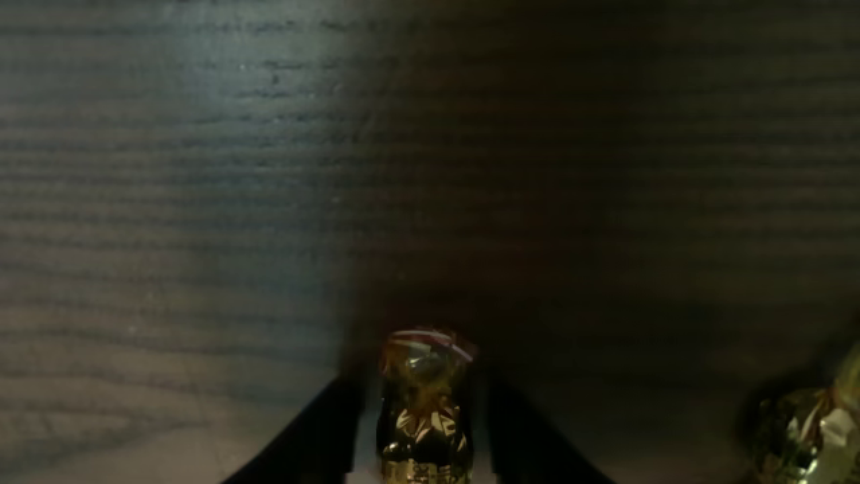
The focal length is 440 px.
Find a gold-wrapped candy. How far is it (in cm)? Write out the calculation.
Pixel: (422, 429)
Endpoints: (383, 405), (466, 407)
Span in the image = sqrt((466 - 383)^2 + (407 - 405)^2) = 83 px
Real span: about 1.6 cm
Depth = focal length * real span / span in the image = 440 * 1.6 / 83 = 8.5 cm
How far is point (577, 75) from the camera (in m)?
0.068
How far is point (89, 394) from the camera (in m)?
0.096
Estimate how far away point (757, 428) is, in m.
0.089
